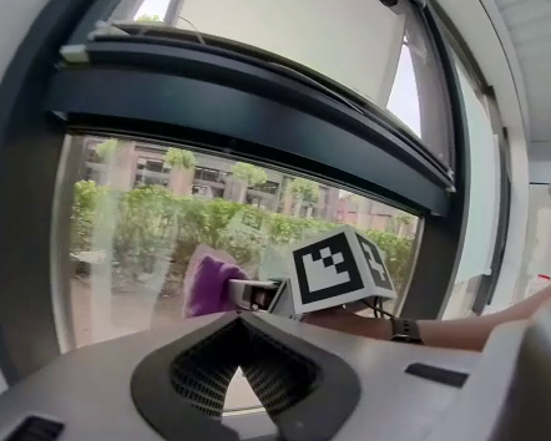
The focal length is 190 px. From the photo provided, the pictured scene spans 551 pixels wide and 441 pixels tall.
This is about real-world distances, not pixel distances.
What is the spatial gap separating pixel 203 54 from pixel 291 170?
0.680 ft

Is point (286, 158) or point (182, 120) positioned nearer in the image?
point (182, 120)

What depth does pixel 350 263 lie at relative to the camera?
15.6 cm

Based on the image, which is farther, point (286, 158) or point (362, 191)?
point (362, 191)

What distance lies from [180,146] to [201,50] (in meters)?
0.133

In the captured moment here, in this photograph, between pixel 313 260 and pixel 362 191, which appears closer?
pixel 313 260

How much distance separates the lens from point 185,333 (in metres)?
0.072

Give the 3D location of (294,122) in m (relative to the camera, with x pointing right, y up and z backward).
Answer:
(0.028, 0.125, -0.230)

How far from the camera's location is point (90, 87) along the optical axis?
0.119 metres

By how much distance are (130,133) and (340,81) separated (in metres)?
0.314

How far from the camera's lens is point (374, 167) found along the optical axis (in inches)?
11.93

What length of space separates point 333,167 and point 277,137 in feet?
0.321

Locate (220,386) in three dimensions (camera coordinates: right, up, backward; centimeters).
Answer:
(-2.5, -8.8, -7.6)

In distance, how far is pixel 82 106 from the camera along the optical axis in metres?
0.121

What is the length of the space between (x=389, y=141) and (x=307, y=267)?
0.894 feet

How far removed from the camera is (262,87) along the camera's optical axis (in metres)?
0.203

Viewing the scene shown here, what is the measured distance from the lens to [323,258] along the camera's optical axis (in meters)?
0.166

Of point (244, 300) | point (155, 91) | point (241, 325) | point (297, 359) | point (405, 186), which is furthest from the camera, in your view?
point (405, 186)

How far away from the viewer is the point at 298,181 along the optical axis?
0.361m

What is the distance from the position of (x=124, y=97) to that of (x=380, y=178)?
388mm

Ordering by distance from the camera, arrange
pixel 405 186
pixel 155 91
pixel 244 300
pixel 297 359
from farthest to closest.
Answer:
pixel 405 186, pixel 244 300, pixel 155 91, pixel 297 359

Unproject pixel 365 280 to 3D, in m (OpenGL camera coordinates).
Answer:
(0.074, -0.048, -0.147)

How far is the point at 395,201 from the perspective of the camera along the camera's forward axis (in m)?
0.427
